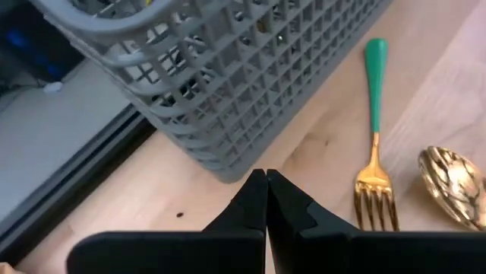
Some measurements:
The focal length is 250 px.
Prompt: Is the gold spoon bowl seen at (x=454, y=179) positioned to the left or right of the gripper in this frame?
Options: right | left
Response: right

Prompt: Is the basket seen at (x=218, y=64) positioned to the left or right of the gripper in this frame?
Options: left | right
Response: left

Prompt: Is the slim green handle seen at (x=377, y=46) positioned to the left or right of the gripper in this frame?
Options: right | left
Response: right

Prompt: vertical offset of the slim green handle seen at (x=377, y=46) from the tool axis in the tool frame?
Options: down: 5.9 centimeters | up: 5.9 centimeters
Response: up: 5.9 centimeters

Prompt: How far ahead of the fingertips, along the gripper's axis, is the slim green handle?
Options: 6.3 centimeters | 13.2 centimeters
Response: 13.2 centimeters

